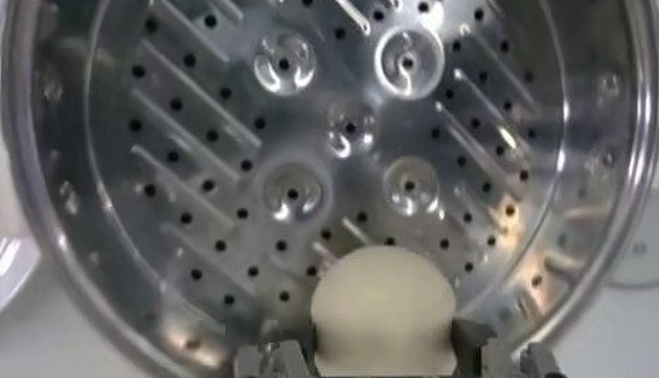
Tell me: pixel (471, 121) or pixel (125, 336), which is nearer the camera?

Pretty sure it's pixel (125, 336).

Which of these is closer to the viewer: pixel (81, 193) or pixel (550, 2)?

That would be pixel (81, 193).

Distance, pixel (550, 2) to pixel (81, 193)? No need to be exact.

Just about 28 centimeters.

